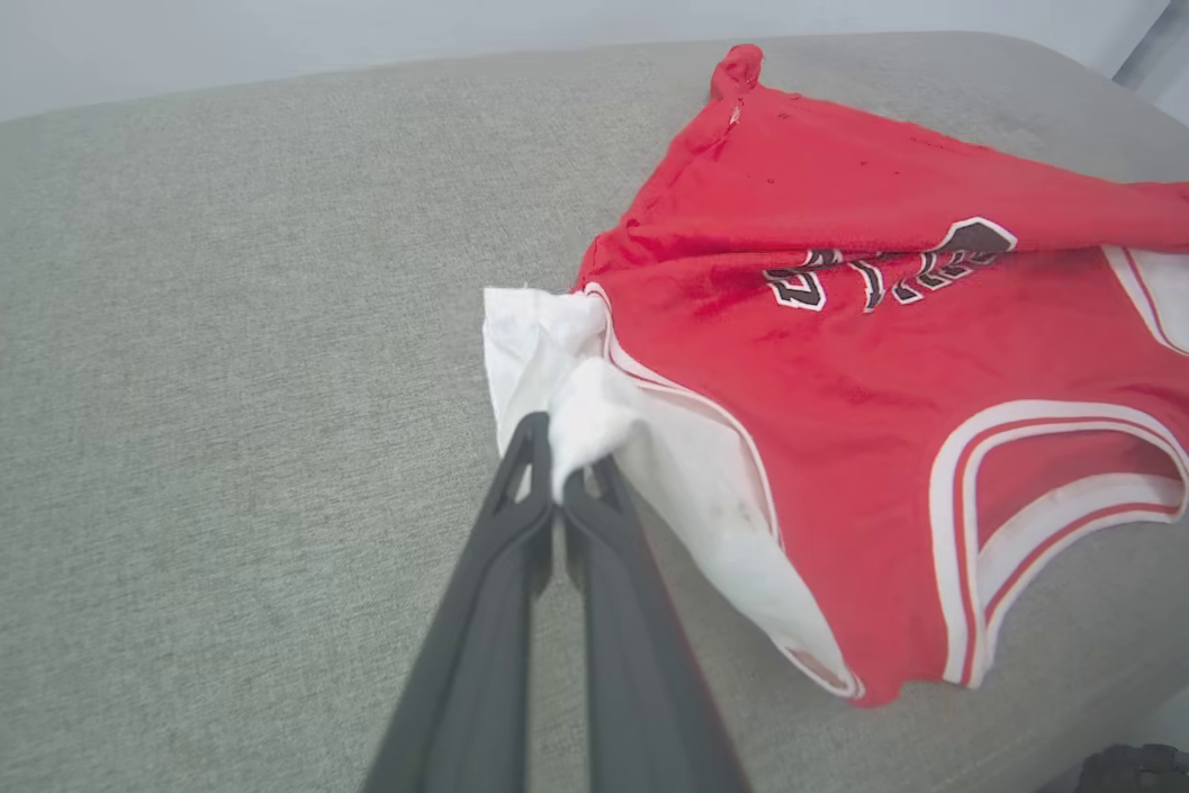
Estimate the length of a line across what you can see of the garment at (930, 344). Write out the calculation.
Physical span ~ 28.9 cm
Opposite edges: (700, 114), (1110, 524)
Apparent span = sqrt((1110 - 700)**2 + (524 - 114)**2) = 580 px
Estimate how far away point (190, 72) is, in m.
0.521
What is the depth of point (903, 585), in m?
0.186
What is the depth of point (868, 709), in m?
0.176
